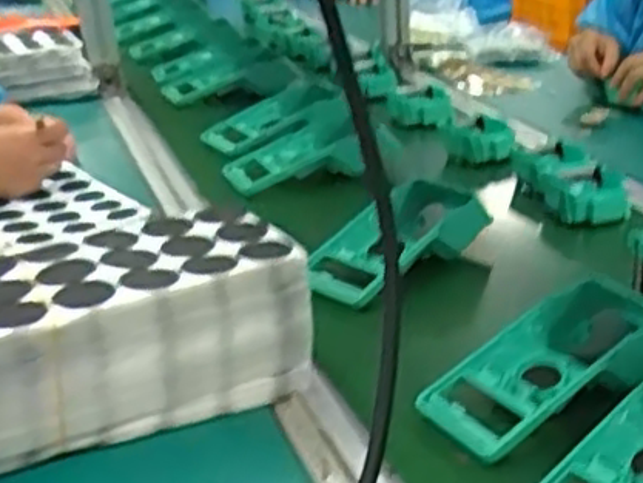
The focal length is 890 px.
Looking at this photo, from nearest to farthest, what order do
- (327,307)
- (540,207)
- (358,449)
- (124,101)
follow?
(358,449) → (327,307) → (540,207) → (124,101)

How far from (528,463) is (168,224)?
30.3 cm

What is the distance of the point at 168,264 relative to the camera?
0.609 metres

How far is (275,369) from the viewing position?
616 mm

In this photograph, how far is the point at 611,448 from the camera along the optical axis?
1.693 feet

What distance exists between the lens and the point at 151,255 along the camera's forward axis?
2.039 ft

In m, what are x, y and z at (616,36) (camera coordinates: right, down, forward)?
(0.468, -0.332, 1.380)

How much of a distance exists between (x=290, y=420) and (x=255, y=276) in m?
0.097

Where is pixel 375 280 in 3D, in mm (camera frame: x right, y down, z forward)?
(46, 32, 757)

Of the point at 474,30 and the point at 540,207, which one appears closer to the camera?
the point at 540,207

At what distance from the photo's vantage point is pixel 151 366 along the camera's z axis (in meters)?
0.582

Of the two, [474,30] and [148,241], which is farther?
[474,30]

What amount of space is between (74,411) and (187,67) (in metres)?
1.006

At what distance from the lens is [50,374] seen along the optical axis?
0.558 meters

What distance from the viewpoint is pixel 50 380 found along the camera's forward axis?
55.9 centimetres

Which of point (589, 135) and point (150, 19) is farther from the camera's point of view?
point (150, 19)

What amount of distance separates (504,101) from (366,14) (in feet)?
2.540

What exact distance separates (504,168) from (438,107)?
0.678 feet

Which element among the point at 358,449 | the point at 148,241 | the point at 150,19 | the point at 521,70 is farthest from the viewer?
the point at 150,19

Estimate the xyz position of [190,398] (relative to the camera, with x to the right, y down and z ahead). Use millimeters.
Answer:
(-80, 101, 598)

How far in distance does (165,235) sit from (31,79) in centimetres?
75.8

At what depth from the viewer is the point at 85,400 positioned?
0.574m

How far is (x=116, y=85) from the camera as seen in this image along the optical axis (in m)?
1.414
